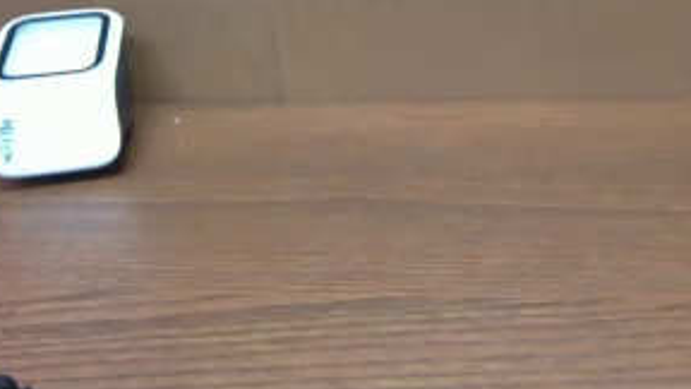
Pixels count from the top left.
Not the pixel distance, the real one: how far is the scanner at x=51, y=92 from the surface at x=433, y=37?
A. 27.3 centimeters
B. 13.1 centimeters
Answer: A
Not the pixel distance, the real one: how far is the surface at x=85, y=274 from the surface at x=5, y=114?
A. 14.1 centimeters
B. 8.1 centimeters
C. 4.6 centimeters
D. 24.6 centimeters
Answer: A
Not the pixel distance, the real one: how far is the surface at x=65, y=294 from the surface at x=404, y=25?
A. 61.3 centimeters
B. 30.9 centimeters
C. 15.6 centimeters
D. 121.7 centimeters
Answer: B
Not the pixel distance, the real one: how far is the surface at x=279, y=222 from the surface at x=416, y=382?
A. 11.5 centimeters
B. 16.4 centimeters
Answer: B
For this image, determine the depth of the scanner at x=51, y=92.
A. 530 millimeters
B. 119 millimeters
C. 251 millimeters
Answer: A
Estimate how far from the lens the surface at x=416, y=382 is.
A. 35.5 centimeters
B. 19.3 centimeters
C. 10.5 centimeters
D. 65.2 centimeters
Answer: A
